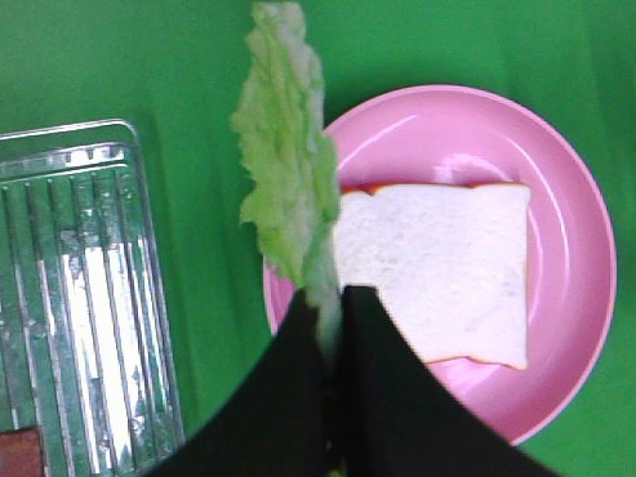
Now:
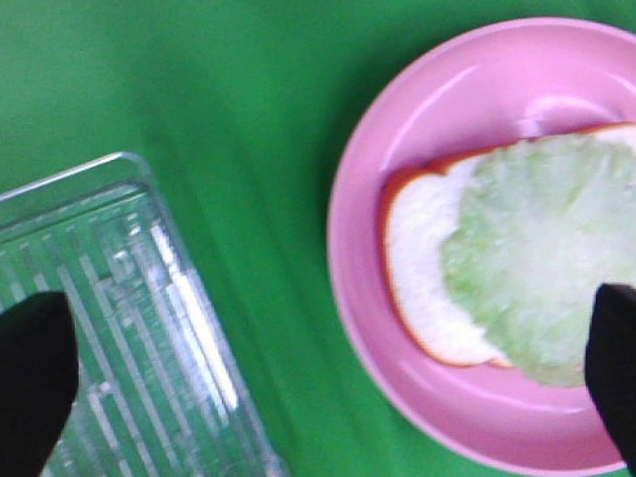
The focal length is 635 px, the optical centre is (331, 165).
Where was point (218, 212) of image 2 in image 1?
[179, 192]
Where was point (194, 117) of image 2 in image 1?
[175, 109]
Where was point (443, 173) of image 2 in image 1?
[371, 193]
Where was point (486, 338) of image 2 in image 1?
hidden
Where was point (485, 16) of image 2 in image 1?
[428, 79]
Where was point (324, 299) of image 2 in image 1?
[253, 284]
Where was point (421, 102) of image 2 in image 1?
[365, 135]
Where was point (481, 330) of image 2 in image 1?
hidden
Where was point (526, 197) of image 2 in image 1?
[435, 227]
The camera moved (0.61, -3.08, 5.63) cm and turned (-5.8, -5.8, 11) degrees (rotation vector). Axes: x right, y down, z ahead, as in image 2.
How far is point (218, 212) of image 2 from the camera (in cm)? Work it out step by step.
Match in image 1: (179, 192)
Lens distortion: small
With the camera's turn undone = (179, 192) rotated by (5.8, 5.8, -11) degrees = (247, 150)
Parallax in y = 150 - 212 = -62 px
Pixels from centre = 150 - 165 = -15 px
Depth = (focal length * move down - pixels from centre * move ahead) / parallax = (635 * (-3.08) - (-15) * 5.63) / (-62) = (-1955.8 - (-84.45)) / (-62) = -1871.35 / (-62) = 30.2 cm
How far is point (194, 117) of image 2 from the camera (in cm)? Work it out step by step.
Match in image 1: (175, 109)
Lens distortion: small
With the camera's turn undone = (175, 109) rotated by (5.8, 5.8, -11) degrees = (226, 70)
Parallax in y = 70 - 117 = -47 px
Pixels from centre = 70 - 165 = -95 px
Depth = (focal length * move down - pixels from centre * move ahead) / parallax = (635 * (-3.08) - (-95) * 5.63) / (-47) = (-1955.8 - (-534.85)) / (-47) = -1420.95 / (-47) = 30.2 cm
